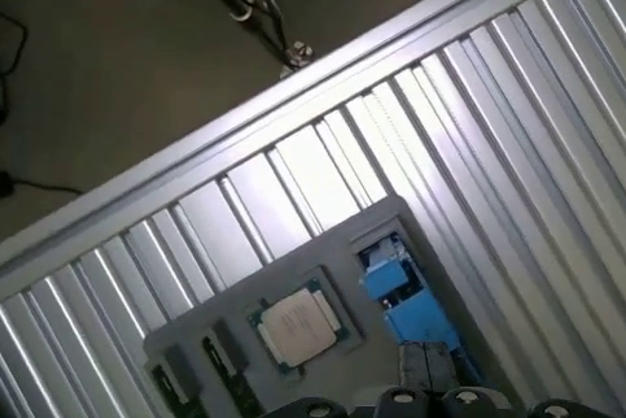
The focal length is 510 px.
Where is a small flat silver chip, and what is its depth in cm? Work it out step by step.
Location: (297, 330)
Edges: (267, 346), (331, 308)
Size in the image = sqrt((331 - 267)^2 + (346 - 308)^2) = 74 px
Actual size: about 4.9 cm
Distance = focal length * actual size / size in the image = 510 * 4.9 / 74 = 33.8 cm
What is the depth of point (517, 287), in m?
0.35
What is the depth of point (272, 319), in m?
0.33
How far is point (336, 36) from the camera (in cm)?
118.2
